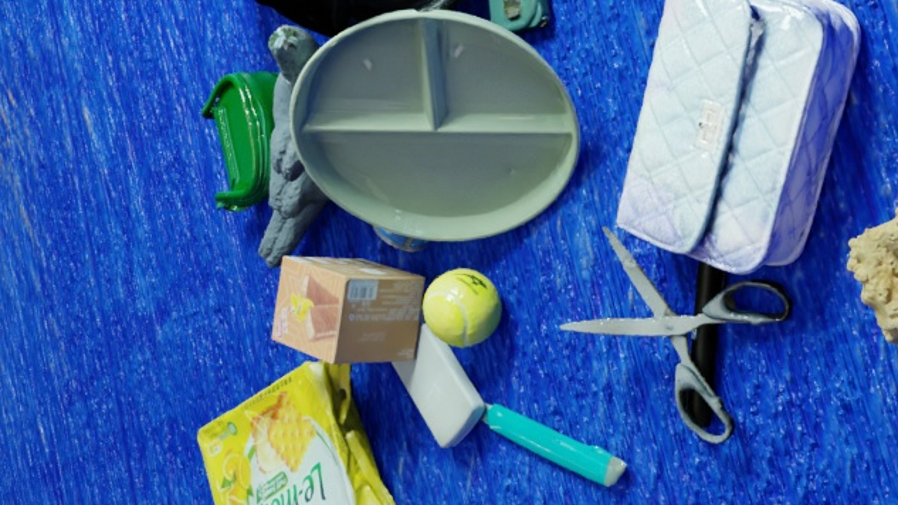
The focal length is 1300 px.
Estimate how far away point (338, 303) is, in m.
1.113
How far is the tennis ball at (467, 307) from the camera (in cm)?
109.5
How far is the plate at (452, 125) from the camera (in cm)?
103.0
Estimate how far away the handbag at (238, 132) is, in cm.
130.8
